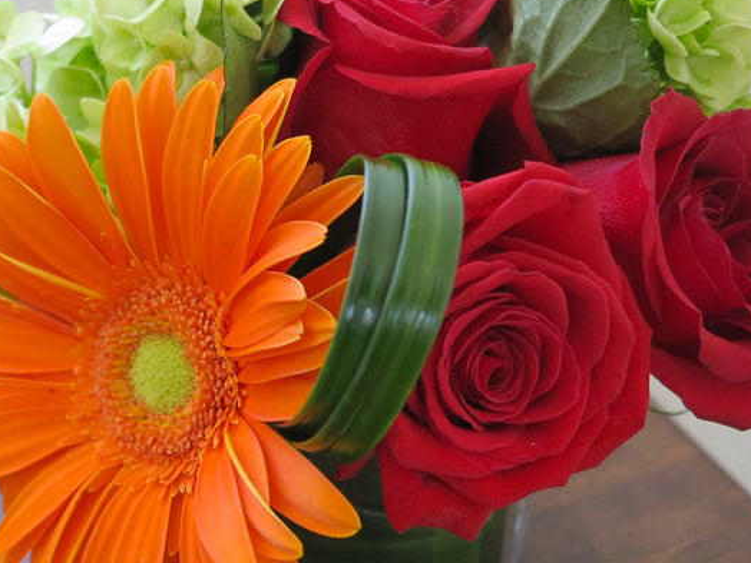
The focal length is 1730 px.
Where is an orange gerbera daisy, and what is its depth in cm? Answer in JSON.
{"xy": [146, 370], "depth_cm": 39.5}
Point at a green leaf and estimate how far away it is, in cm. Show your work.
Position in the image: (386, 304)
Opposite edges: (337, 459), (429, 164)
Size in pixels = sqrt((429 - 337)**2 + (459 - 164)**2) = 309 px
Actual size ~ 6.0 cm
Depth = focal length * actual size / size in pixels = 1730 * 6.0 / 309 = 33.6 cm
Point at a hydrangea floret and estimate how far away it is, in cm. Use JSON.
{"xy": [79, 53], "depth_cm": 40.4}
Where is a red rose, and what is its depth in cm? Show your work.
Position in the image: (520, 361)
Opposite edges: (455, 533), (581, 189)
Size in pixels = sqrt((581 - 455)**2 + (533 - 189)**2) = 366 px
Actual size ~ 7.4 cm
Depth = focal length * actual size / size in pixels = 1730 * 7.4 / 366 = 35.0 cm
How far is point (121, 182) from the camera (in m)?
0.38
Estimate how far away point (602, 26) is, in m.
0.38
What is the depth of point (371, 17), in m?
0.37
